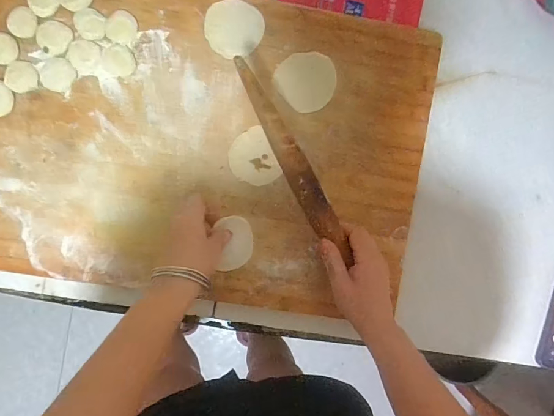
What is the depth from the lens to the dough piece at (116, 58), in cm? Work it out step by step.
Edge pixels: (101, 61), (136, 61)
Real span across the view ~ 3.9 cm
Span in pixels = 136 - 101 = 35 px
Focal length ~ 370 px
Depth = focal length * real span / span in pixels = 370 * 3.9 / 35 = 41.2 cm
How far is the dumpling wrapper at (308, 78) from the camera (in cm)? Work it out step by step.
Edge pixels: (273, 82), (337, 82)
Real span across the view ~ 7.6 cm
Span in pixels = 337 - 273 = 64 px
Depth = focal length * real span / span in pixels = 370 * 7.6 / 64 = 43.9 cm
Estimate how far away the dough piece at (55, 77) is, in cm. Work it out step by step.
Edge pixels: (39, 74), (76, 74)
Real span across the view ~ 4.3 cm
Span in pixels = 76 - 39 = 37 px
Depth = focal length * real span / span in pixels = 370 * 4.3 / 37 = 43.0 cm
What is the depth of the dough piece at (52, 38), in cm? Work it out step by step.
Edge pixels: (35, 38), (73, 38)
Real span across the view ~ 4.3 cm
Span in pixels = 73 - 35 = 38 px
Depth = focal length * real span / span in pixels = 370 * 4.3 / 38 = 41.9 cm
